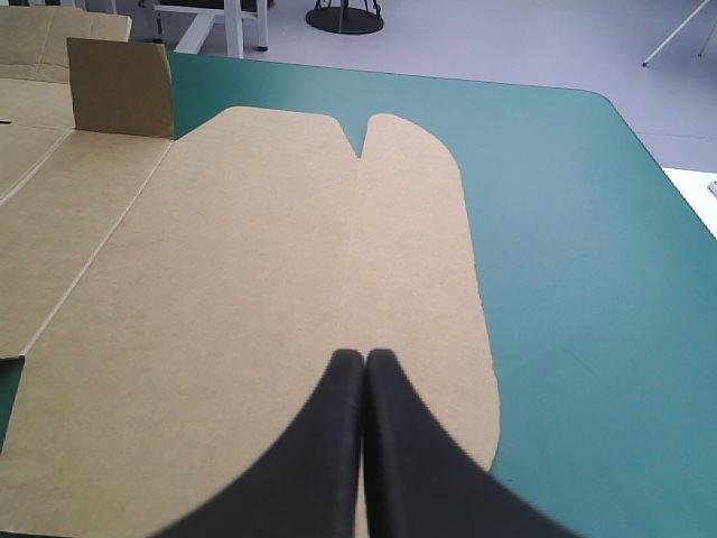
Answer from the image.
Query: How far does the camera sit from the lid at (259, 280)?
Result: 38.7 centimetres.
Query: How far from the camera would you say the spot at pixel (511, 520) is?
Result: 6.3 centimetres.
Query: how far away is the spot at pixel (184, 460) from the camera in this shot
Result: 28.0 centimetres.
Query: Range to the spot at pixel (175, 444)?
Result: 28.5 centimetres.
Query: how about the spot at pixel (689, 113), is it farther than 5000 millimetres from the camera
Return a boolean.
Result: False
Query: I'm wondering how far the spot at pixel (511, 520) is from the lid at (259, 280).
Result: 33.5 centimetres.
